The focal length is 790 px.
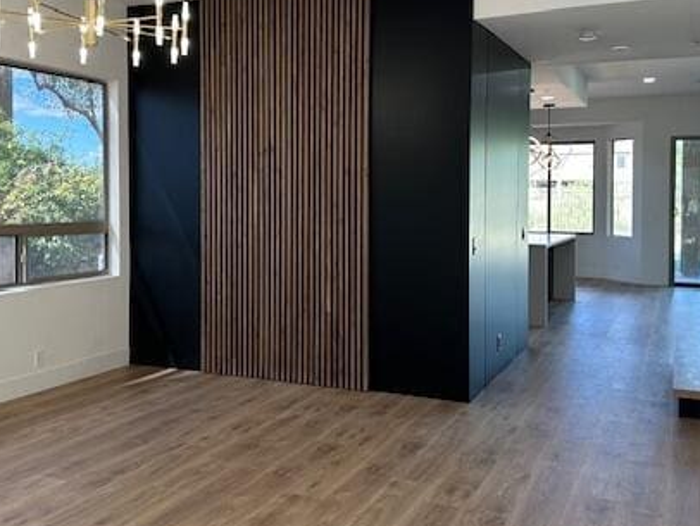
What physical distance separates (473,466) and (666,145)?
917 cm

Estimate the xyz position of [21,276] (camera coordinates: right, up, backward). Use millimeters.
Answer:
(-2353, -98, -5606)

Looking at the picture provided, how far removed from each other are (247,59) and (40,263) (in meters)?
2.17

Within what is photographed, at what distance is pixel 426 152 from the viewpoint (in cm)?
550

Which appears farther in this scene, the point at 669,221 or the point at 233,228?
the point at 669,221

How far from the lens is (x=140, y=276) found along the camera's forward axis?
6.53 metres

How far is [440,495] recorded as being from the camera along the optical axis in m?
3.82

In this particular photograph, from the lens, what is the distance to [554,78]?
8.81m

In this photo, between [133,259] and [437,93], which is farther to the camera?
[133,259]

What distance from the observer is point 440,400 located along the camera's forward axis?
5497 mm

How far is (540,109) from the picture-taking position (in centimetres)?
1228

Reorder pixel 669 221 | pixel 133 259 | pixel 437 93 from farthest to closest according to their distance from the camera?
pixel 669 221, pixel 133 259, pixel 437 93

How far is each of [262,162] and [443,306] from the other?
1.76m

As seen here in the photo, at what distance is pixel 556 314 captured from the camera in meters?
9.40

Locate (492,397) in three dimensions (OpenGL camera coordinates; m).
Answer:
(1.00, -0.94, -5.63)

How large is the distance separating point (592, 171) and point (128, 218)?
28.5ft

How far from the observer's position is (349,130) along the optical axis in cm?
570

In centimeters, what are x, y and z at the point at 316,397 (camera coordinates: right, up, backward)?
(-24, -94, -557)

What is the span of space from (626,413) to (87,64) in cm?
461

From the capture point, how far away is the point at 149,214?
21.2 ft

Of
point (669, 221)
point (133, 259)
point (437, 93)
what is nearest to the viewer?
point (437, 93)

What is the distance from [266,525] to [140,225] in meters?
3.66

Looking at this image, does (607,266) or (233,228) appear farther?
(607,266)
